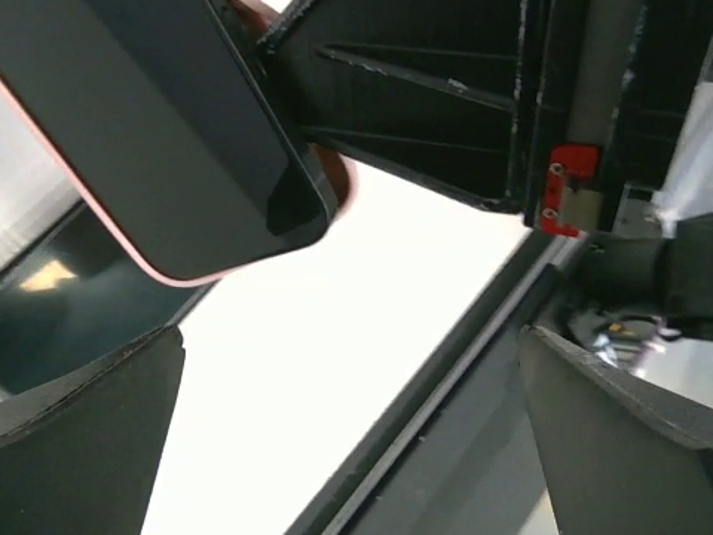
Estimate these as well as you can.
(1) what's the forward distance to the phone at pixel x=92, y=9 from the fingertips along the gripper's pointing direction
(Unit: centimeters)
Solution: 5.7
(2) Check whether the end effector's approach axis comes within 4.3 centimetres of the phone at pixel x=92, y=9. (yes/no)
Solution: no
